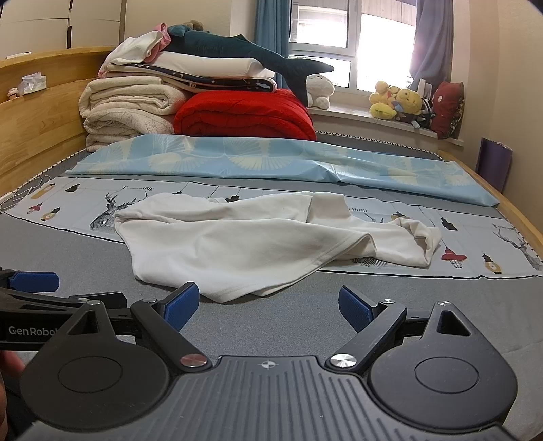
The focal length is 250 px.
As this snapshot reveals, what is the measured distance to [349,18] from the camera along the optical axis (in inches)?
60.02

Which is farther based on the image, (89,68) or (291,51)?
(291,51)

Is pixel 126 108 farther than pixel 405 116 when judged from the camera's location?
No

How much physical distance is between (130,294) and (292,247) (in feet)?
0.95

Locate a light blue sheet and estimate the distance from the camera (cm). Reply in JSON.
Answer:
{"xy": [272, 161], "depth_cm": 83.0}

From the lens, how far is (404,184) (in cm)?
76.0

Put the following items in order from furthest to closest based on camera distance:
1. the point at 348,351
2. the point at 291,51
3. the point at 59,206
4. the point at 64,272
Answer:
the point at 291,51 → the point at 59,206 → the point at 64,272 → the point at 348,351

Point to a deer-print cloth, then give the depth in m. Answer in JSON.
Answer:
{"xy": [112, 204], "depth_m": 0.617}

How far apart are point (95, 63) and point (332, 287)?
5.406 feet

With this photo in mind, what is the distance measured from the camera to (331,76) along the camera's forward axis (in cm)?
192.0

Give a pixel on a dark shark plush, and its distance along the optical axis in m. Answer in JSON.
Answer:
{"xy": [244, 52], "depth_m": 0.931}

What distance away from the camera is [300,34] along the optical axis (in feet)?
5.71

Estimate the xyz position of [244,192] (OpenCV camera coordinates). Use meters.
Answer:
(-0.069, -0.102, 0.701)

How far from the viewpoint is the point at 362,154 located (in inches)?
36.51

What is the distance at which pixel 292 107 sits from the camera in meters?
0.90

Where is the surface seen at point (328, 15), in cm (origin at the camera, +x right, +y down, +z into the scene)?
(51.3, -184.6, 157.0)

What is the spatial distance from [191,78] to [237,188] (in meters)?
0.60

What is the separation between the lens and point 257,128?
89.1 centimetres

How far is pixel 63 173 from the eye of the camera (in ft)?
2.62

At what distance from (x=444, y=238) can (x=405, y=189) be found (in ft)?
0.87
